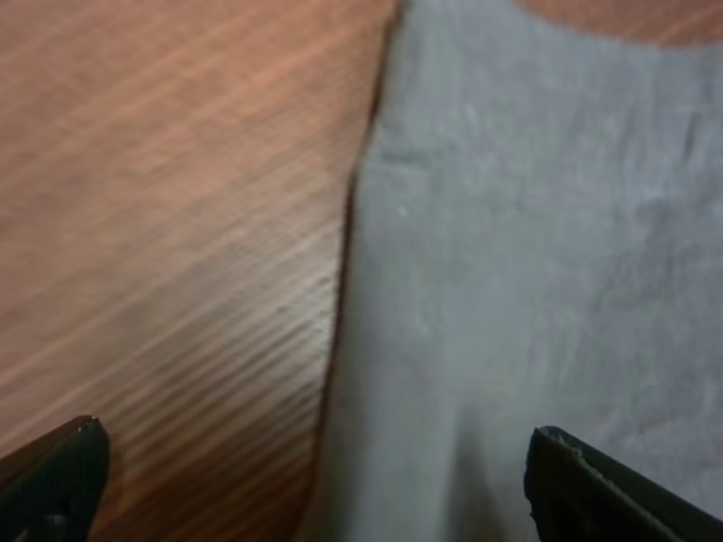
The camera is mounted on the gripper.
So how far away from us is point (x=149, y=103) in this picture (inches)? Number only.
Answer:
5.7
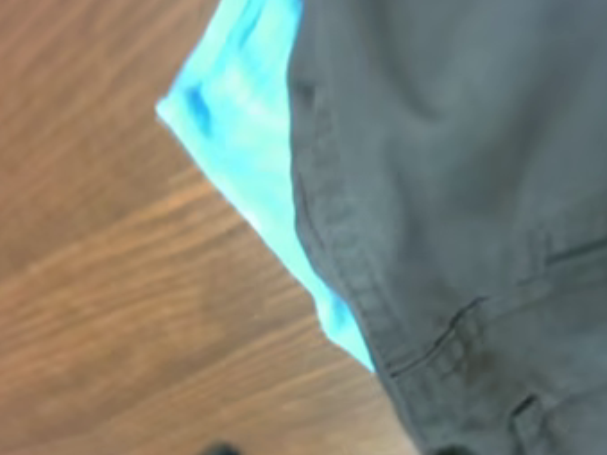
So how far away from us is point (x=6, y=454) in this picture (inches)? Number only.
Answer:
13.6
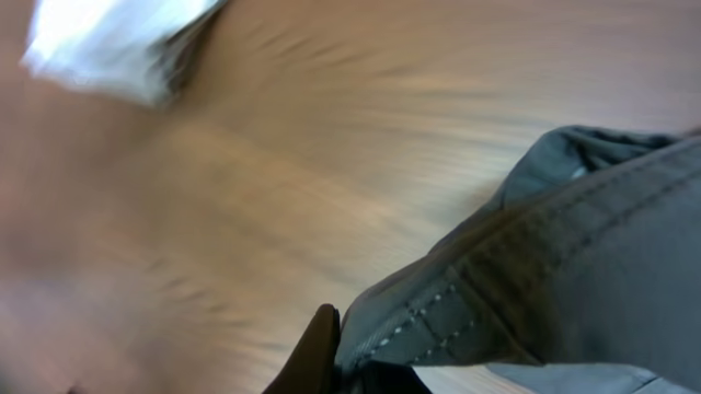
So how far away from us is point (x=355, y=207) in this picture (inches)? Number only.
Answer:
12.6
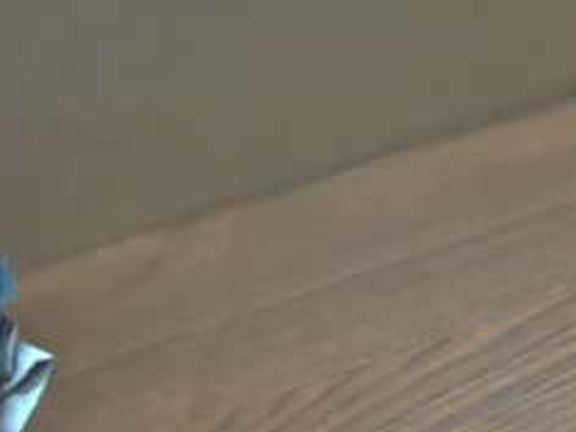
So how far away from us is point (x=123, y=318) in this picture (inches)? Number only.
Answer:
20.8
